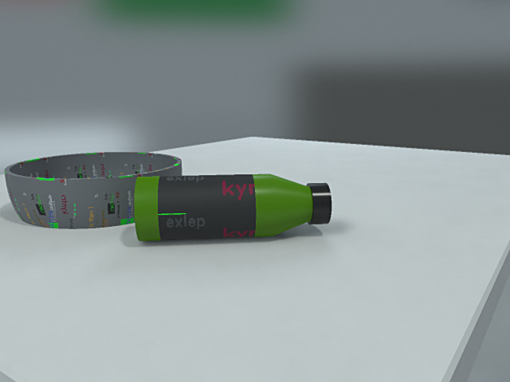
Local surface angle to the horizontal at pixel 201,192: 49°
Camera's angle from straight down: 77°
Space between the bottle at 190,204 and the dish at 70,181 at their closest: 0.6 in
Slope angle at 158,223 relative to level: 79°
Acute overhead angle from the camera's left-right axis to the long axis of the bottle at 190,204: 6°
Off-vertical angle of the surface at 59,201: 6°
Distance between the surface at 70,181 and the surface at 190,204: 3.9 in
